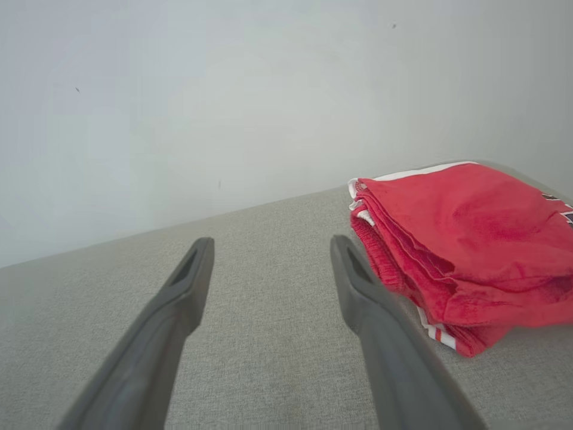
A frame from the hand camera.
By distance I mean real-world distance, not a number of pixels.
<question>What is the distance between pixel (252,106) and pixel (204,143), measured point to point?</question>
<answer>0.121 m</answer>
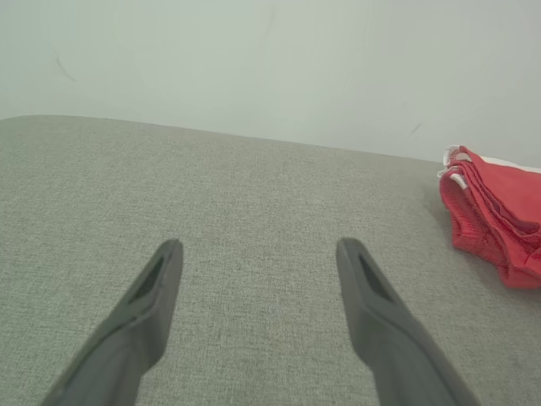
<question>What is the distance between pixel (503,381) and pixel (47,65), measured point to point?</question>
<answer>0.707 m</answer>
